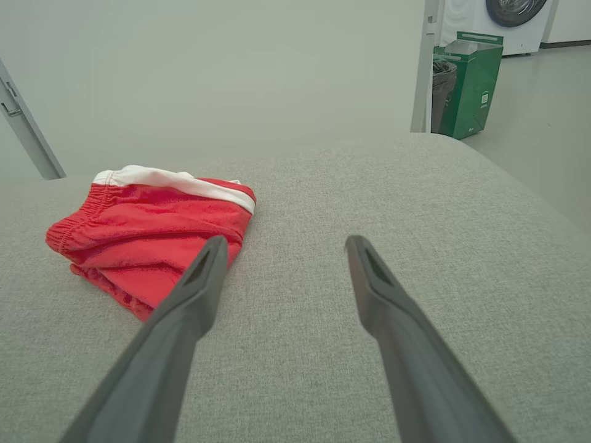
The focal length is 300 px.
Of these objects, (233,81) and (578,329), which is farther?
(233,81)

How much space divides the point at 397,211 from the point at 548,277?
0.12 metres

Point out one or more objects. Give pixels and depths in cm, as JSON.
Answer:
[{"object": "folded shorts", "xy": [153, 231], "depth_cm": 22.5}, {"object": "green bin", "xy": [470, 83], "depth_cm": 116.2}]

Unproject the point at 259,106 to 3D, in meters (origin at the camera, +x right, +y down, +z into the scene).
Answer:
(-0.083, -0.265, 0.693)

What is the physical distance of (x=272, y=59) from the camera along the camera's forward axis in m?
0.64

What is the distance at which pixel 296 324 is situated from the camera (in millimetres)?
215

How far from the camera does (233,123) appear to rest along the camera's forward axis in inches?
28.01

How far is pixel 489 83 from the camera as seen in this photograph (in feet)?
4.03

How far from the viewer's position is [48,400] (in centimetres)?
18.9

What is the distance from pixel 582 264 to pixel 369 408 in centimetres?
20.2

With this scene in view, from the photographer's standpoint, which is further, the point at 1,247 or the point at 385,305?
the point at 1,247

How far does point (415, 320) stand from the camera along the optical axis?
0.242ft

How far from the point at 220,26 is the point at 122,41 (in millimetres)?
209

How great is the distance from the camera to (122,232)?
218mm

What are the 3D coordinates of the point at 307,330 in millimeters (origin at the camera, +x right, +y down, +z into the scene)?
(8, 76, 212)

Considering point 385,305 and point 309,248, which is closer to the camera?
point 385,305

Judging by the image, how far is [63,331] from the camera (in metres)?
0.22

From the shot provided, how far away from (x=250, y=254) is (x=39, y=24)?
71.3 centimetres
